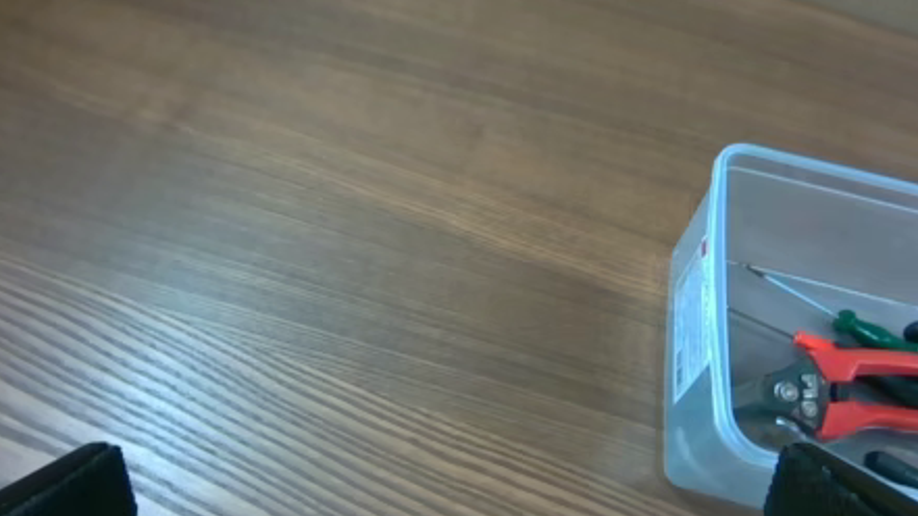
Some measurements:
Question: Work out how far left or right the container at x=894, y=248 is from the claw. Round it. Reply in plain English.
Answer: Compared with the fingertips, the container sits off to the side by 27cm to the right.

Question: The container: still ahead of the fingertips after they advance 20cm in the direction they face? Reply YES or NO.
Answer: YES.

